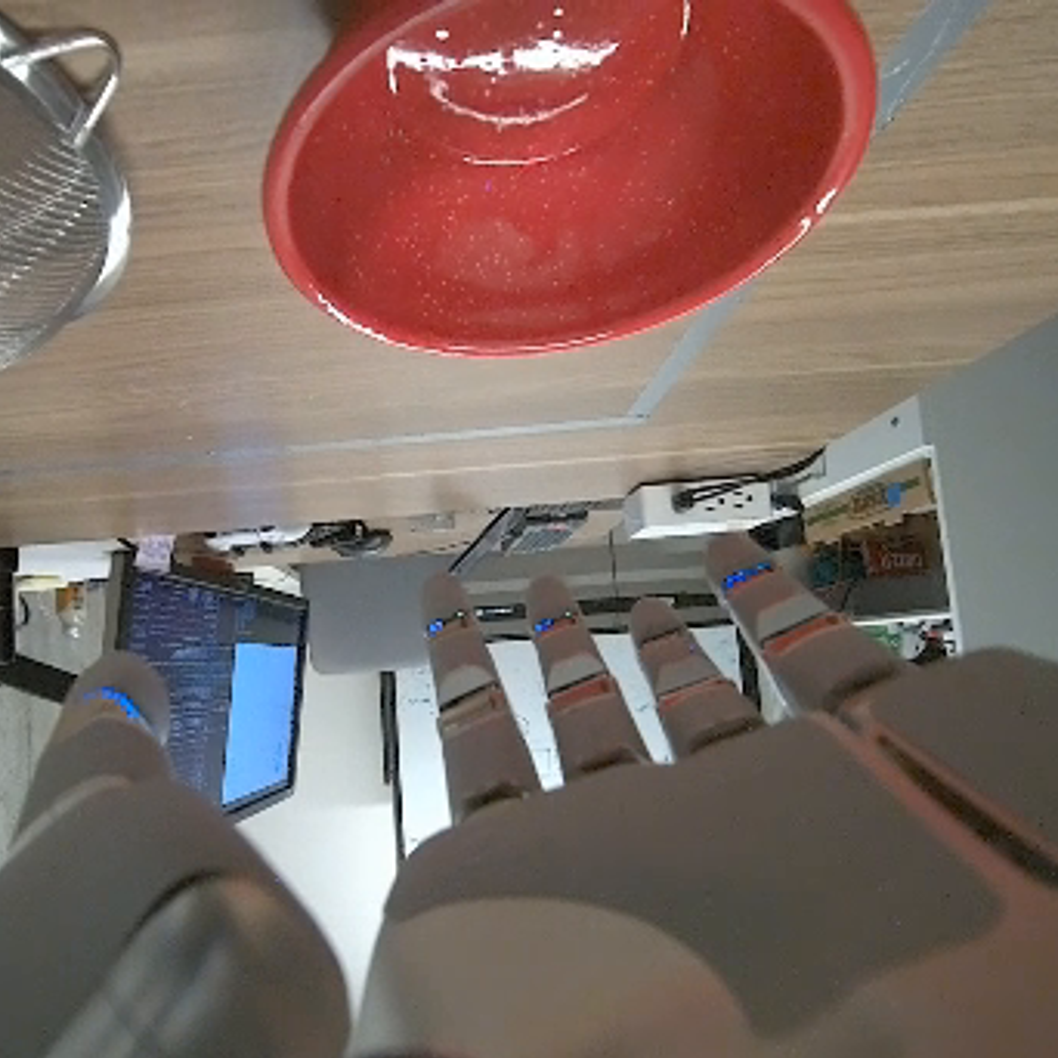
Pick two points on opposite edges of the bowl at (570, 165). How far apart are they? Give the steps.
Real size ≈ 15.7 cm
Edge pixels: (264, 179), (849, 179)
Size in the image = 849 − 264 = 585 px
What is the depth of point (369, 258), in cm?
24.4
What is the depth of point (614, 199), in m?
0.251
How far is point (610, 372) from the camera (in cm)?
45.0
